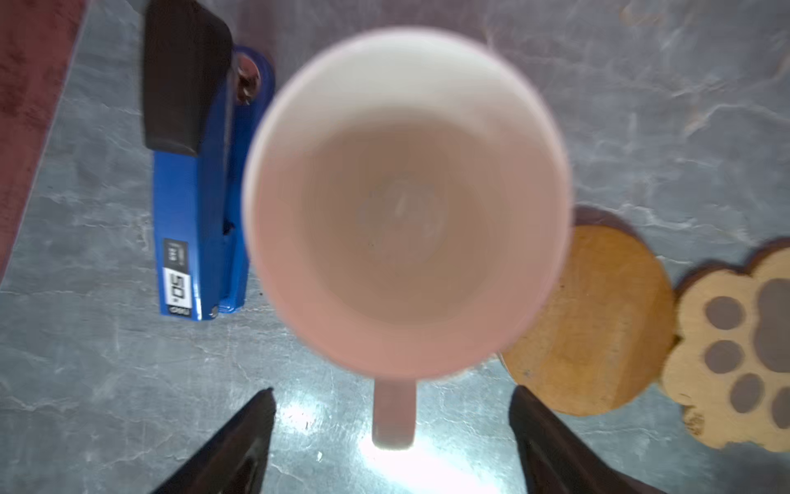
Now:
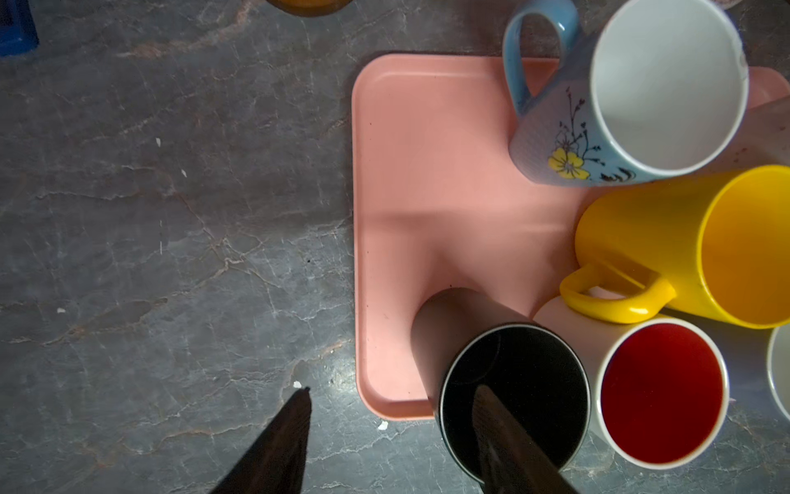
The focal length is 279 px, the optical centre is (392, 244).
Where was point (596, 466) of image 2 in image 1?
out of view
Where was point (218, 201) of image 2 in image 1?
out of view
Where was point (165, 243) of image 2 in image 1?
out of view
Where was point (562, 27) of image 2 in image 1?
out of view
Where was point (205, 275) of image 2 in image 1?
out of view
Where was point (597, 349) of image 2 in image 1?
out of view
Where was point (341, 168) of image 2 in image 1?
out of view
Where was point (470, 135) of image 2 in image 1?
out of view
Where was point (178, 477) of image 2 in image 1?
out of view
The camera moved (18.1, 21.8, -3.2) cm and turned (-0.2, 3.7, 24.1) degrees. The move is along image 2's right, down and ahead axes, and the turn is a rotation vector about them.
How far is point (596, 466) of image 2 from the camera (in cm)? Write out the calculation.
In image 1: out of view, so can't triangulate
Depth by eye ≈ 25.5 cm
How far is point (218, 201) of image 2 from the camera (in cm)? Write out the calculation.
In image 1: out of view, so can't triangulate
Depth by eye ≈ 22.3 cm
